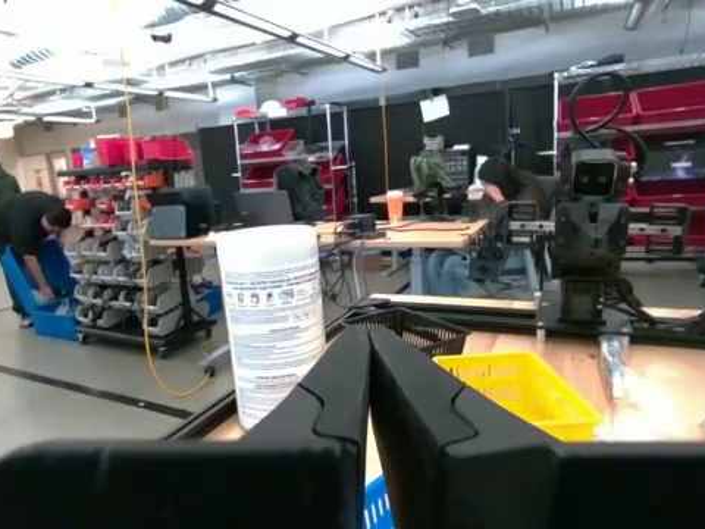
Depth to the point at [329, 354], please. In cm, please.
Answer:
Around 8.9 centimeters.
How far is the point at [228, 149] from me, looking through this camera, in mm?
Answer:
4555 millimeters.
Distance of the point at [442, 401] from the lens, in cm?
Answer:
About 6.9 centimeters.
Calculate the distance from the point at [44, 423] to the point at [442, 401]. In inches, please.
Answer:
Straight line: 105.1 inches.
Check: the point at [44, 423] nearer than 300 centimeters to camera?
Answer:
Yes.
